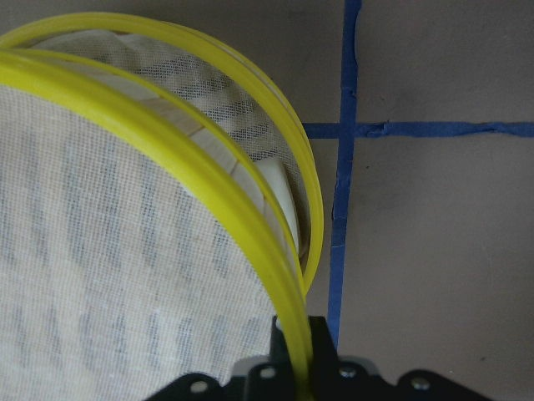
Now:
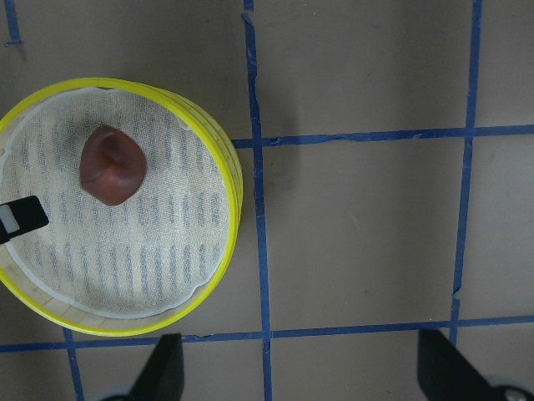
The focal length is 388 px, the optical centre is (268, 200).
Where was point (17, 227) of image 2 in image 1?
moved
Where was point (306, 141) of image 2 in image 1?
[433, 132]
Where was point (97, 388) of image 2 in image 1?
out of view
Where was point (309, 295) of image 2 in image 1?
[397, 358]
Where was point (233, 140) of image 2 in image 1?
[305, 126]
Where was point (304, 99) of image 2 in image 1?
[442, 58]
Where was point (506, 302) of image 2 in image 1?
out of view
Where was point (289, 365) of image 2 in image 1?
out of view
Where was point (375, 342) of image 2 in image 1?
out of view
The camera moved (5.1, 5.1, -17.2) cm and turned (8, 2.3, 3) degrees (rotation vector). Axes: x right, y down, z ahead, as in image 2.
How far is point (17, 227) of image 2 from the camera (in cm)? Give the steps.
Match in image 1: it moved, so can't triangulate
Depth ≈ 24.1 cm
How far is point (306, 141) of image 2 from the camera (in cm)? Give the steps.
Match in image 1: (433, 132)
Lens distortion: small
Without the rotation = (433, 132) rotated by (-8, -2.3, -3) degrees = (410, 180)
Disparity in x = 410 - 306 = 104 px
Pixels from centre = 410 - 268 = 142 px
Depth = (focal length · move right - pixels from centre · move ahead) / disparity = (388 · 5.1 - 142 · (-17.2)) / 104 = (1978.8 - (-2442.4)) / 104 = 4421.2 / 104 = 42.5 cm
